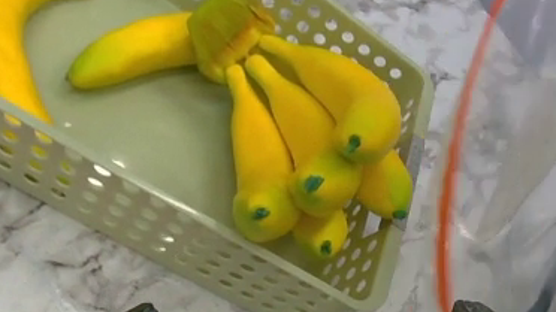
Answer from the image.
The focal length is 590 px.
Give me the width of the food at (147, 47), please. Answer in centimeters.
The food at (147, 47): about 3.0 centimeters.
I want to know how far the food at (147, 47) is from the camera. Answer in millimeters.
360 millimeters.
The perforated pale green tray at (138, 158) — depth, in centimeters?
It's about 36.5 centimeters away.
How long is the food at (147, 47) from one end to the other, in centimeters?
I make the food at (147, 47) about 7.2 centimeters.
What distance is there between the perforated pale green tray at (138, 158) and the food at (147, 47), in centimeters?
Estimated: 6.9 centimeters.
